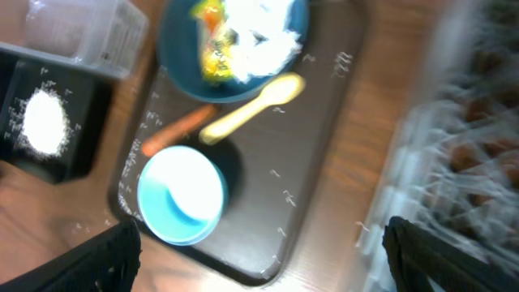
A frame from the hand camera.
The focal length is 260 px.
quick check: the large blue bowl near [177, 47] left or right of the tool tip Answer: Easy: left.
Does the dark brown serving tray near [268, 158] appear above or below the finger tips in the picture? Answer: In the picture, the dark brown serving tray near [268, 158] is above the finger tips.
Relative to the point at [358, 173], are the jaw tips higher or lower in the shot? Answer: In the shot, the jaw tips appear lower than the point at [358, 173].
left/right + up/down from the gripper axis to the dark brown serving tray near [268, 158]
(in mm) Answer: It's 13 millimetres to the right and 92 millimetres down in the gripper's frame.
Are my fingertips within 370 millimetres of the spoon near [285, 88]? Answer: Yes.
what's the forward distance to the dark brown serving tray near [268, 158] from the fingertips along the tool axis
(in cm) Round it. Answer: Looks like 24 centimetres.
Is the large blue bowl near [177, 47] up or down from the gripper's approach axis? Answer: In gripper coordinates, pointing straight at the large blue bowl near [177, 47] requires the gripper to move up.
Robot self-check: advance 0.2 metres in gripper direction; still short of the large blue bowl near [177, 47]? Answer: Yes.
